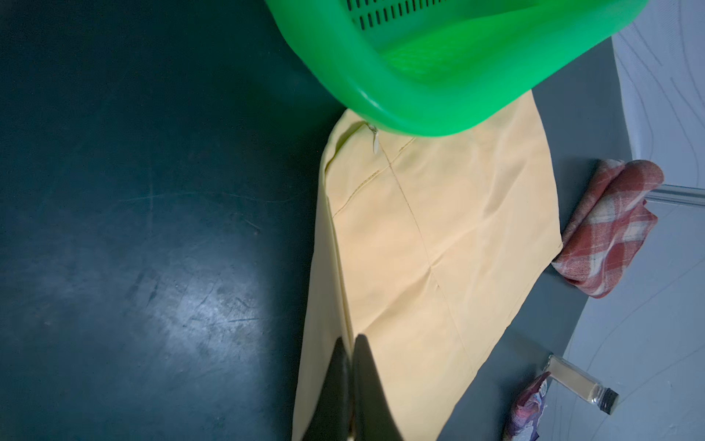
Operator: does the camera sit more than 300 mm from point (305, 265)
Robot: no
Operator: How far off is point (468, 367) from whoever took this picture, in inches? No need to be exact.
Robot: 13
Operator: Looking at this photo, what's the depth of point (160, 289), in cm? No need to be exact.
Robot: 14
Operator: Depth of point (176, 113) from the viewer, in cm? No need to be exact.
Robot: 12
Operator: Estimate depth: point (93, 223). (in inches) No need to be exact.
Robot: 5
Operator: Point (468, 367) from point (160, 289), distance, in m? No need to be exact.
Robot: 0.37
